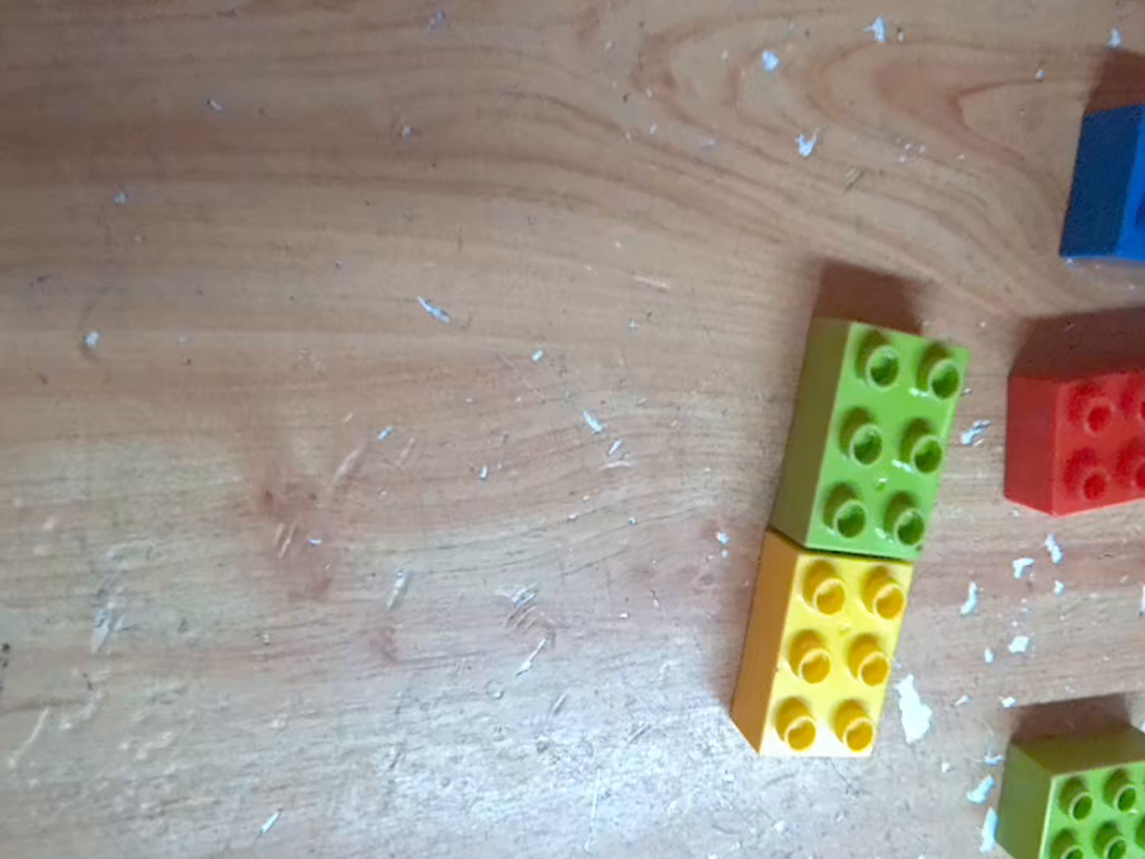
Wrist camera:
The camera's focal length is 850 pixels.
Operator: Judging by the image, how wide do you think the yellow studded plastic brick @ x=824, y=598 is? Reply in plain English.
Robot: In reality, the yellow studded plastic brick @ x=824, y=598 is 3.6cm wide.
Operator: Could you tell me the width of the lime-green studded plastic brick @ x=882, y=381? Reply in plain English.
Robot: In reality, the lime-green studded plastic brick @ x=882, y=381 is 3.6cm wide.
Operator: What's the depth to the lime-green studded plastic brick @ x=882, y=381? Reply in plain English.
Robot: The camera sees the lime-green studded plastic brick @ x=882, y=381 at a depth of 19.0cm.
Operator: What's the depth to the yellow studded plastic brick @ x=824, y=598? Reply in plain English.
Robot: From where the picture was taken, the yellow studded plastic brick @ x=824, y=598 is about 20.0cm away.
